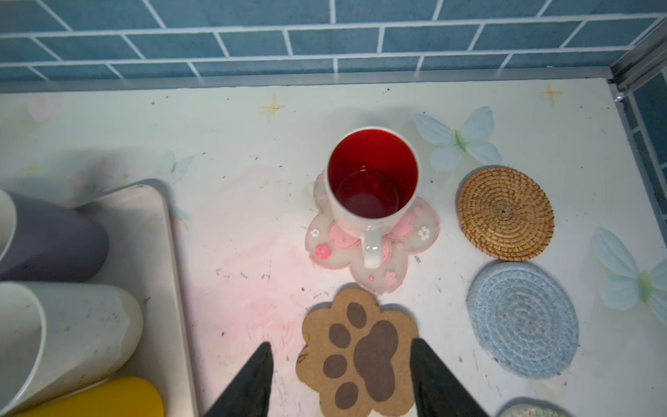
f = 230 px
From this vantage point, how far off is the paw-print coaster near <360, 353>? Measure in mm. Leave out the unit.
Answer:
245
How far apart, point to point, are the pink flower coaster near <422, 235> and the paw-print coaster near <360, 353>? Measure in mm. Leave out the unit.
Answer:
140
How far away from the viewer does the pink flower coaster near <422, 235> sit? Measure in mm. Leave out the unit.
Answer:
277
